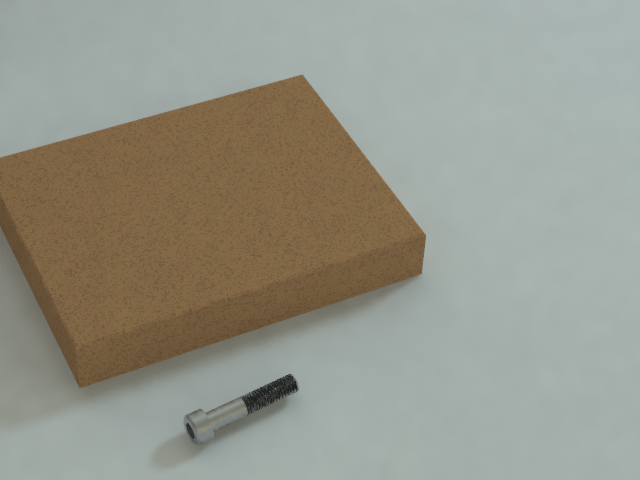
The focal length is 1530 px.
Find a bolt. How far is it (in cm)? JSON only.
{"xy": [236, 409], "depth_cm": 57.9}
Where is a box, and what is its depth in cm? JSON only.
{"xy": [200, 226], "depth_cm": 62.8}
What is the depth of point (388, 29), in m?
0.77
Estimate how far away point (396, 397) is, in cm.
59.8
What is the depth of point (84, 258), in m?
0.61
